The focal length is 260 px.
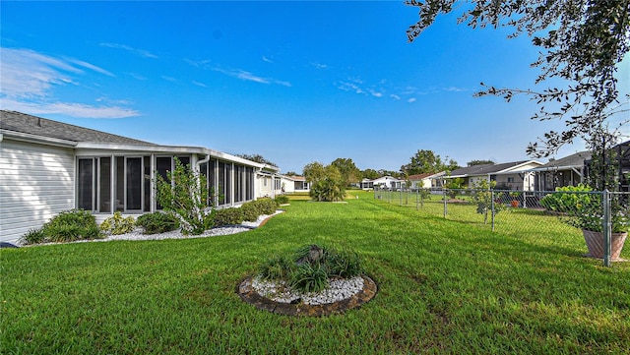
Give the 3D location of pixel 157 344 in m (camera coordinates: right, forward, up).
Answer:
(-1.44, 2.33, -1.52)

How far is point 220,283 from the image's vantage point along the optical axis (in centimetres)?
369

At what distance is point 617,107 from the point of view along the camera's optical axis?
6.63 ft

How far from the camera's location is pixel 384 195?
23141 mm

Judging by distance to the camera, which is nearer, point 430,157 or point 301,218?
point 301,218

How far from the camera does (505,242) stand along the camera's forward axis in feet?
20.1

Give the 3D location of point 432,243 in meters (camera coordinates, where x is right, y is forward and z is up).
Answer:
(2.79, 6.09, -1.57)

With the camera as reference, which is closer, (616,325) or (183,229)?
(616,325)

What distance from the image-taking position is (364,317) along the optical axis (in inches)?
109

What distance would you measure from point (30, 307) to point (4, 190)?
17.2 feet

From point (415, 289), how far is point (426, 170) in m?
64.3

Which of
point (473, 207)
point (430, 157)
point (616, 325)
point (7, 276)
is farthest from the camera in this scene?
point (430, 157)

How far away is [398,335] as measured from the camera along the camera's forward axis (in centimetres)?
244

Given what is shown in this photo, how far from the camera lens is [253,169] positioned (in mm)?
14711

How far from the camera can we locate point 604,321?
260 cm

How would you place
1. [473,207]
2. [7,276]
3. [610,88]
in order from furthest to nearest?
1. [473,207]
2. [7,276]
3. [610,88]

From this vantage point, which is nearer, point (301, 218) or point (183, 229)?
point (183, 229)

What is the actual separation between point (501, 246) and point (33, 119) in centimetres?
1431

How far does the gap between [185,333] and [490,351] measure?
277cm

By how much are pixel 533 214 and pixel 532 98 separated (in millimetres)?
11742

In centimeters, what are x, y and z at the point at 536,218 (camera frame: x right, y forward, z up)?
(852, 984, -159)

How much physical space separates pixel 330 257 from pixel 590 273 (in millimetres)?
4058

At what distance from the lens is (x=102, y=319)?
2750 millimetres
